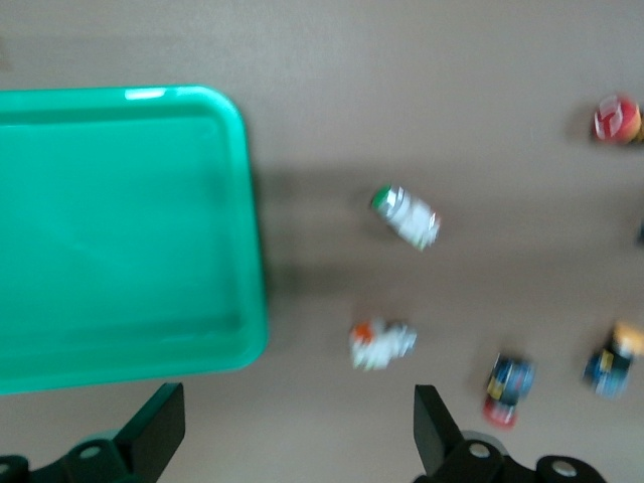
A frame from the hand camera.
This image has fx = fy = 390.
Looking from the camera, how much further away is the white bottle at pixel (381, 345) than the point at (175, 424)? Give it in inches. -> The white bottle at pixel (381, 345) is farther by 10.2 inches.
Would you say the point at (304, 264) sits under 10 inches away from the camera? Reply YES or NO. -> NO
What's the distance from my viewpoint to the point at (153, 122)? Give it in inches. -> Estimated at 13.2 inches.
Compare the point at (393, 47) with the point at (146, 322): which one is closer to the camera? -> The point at (393, 47), by the look of it.
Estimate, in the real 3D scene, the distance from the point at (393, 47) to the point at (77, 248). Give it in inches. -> That's roughly 13.5 inches.
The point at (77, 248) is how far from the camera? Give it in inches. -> 14.3 inches from the camera.
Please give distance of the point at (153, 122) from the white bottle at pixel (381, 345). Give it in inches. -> 11.9 inches
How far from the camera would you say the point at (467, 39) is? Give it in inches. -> It's roughly 13.6 inches from the lens.
